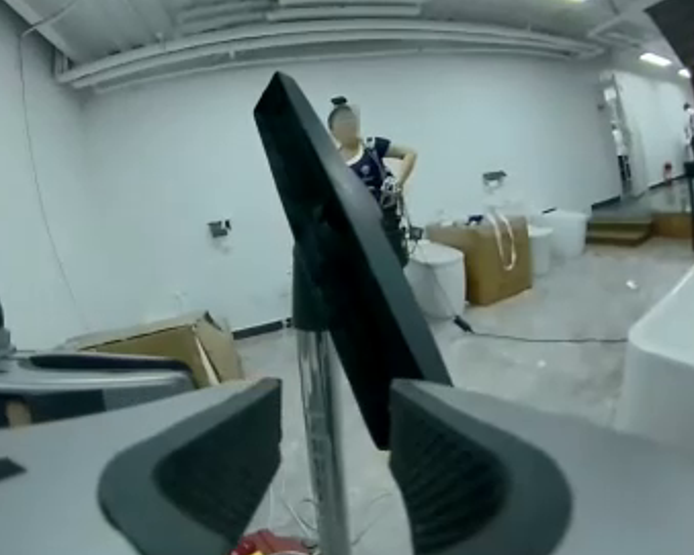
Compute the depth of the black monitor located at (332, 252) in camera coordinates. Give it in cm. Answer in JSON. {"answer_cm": 18}
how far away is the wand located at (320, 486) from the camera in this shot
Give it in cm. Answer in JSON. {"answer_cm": 26}
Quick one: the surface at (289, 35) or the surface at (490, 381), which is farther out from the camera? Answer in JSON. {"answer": "surface at (289, 35)"}
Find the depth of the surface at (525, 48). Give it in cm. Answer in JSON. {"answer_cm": 285}
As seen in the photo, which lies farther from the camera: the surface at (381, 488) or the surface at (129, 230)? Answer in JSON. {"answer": "surface at (129, 230)"}
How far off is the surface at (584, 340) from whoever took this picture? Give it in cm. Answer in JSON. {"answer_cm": 159}
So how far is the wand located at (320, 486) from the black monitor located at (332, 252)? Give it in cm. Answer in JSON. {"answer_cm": 22}
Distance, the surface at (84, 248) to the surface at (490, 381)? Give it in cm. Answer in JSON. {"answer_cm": 291}
